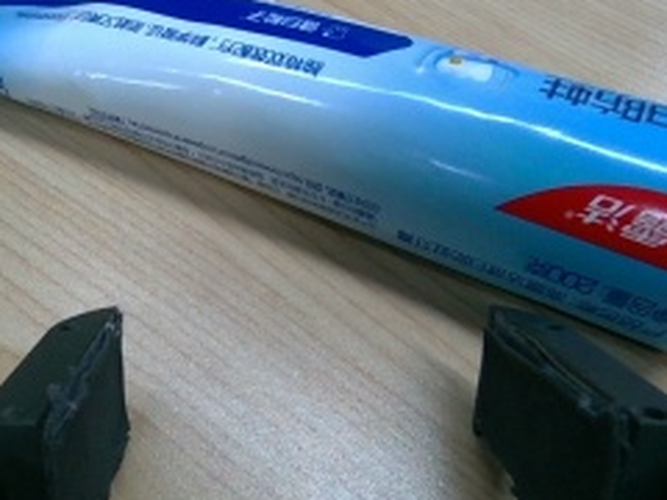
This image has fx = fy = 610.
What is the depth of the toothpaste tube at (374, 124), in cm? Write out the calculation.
Physical span: about 3.6 cm
Edge pixels: (346, 227), (399, 34)
Span in pixels = sqrt((399 - 346)^2 + (227 - 34)^2) = 200 px
Depth = focal length * physical span / span in pixels = 610 * 3.6 / 200 = 11.0 cm
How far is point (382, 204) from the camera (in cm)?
10.9
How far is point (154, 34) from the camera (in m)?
0.122
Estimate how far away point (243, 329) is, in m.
0.117
